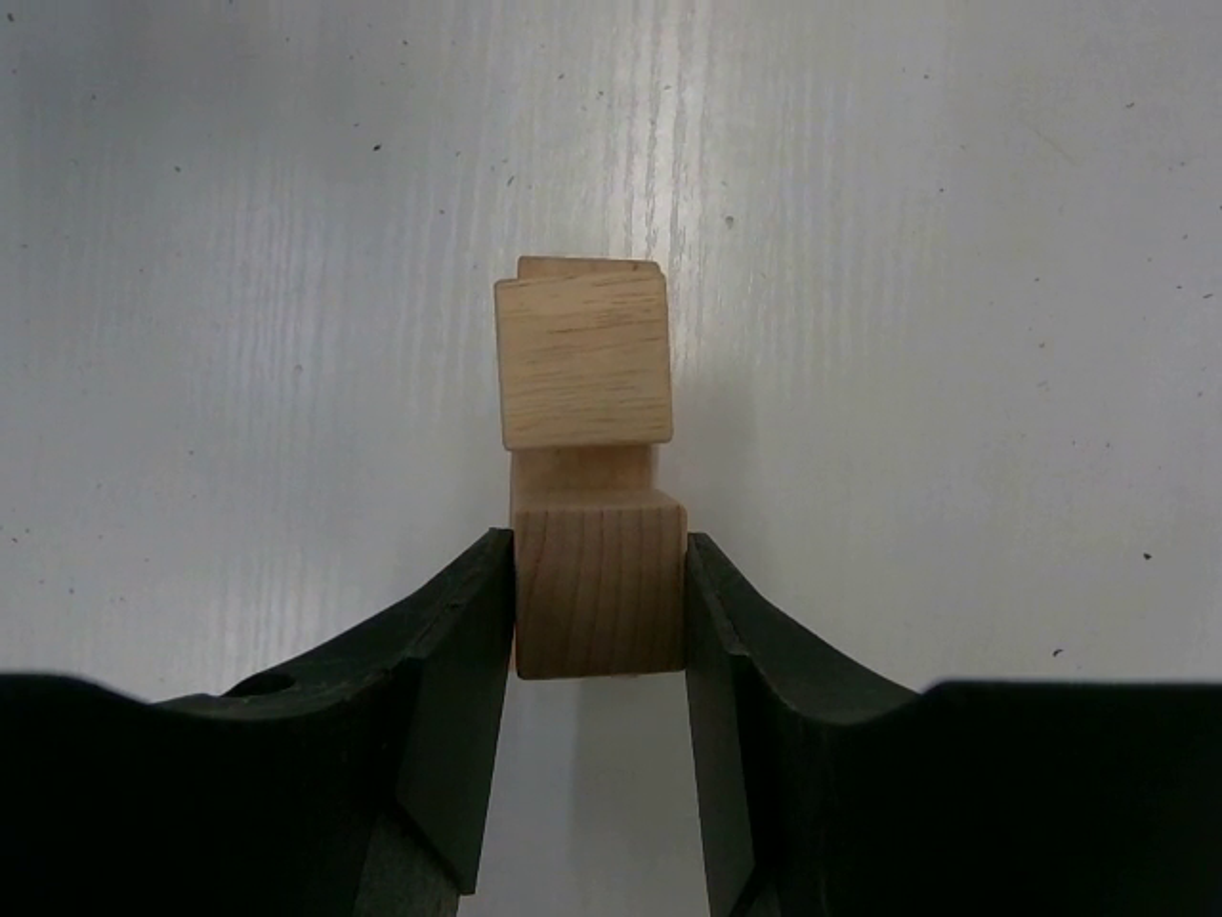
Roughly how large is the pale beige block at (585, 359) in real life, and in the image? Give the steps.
Physical span ≈ 2.9 cm
Endpoints: (498, 364), (668, 356)
Span in pixels = √((668 − 498)² + (364 − 356)²) = 170 px
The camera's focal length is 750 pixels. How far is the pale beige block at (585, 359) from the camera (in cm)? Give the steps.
Distance from the camera = focal length × physical span / span in pixels = 750 × 2.9 / 170 = 12.8 cm
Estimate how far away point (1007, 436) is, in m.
0.172
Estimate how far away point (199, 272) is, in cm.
17.0
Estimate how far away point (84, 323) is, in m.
0.171
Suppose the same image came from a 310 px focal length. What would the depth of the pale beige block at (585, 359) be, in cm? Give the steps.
Distance from the camera = focal length × physical span / span in pixels = 310 × 2.9 / 170 = 5.3 cm
